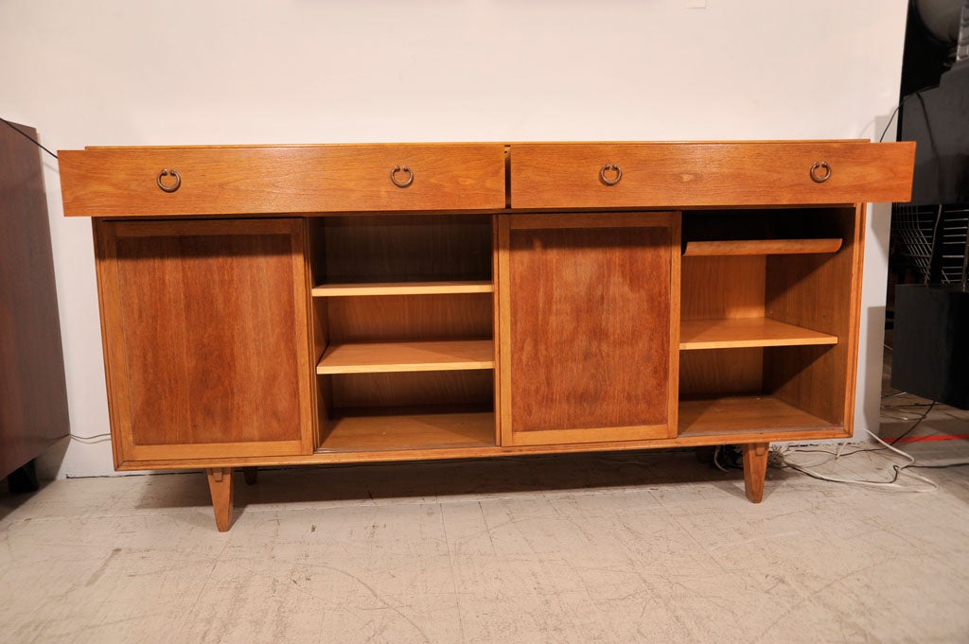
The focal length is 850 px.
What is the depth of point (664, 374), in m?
1.985
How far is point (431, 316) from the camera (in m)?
2.332
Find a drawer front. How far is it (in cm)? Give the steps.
Position in the image: (281, 178)
Edge pixels: (64, 182), (502, 178)
Size in the image = sqrt((502 - 64)**2 + (182 - 178)**2) = 438 px
Physical size ~ 91.4 cm
Depth = focal length * physical size / size in the image = 850 * 91.4 / 438 = 177.4 cm
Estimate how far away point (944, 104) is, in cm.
224.5
